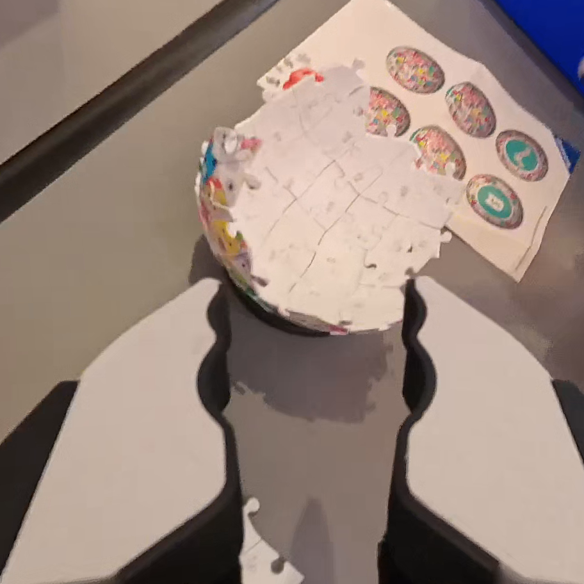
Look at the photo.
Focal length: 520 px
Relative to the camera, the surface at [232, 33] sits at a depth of 34.7 cm.
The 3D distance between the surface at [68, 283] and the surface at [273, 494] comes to 13.7 cm.
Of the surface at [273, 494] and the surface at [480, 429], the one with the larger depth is the surface at [273, 494].
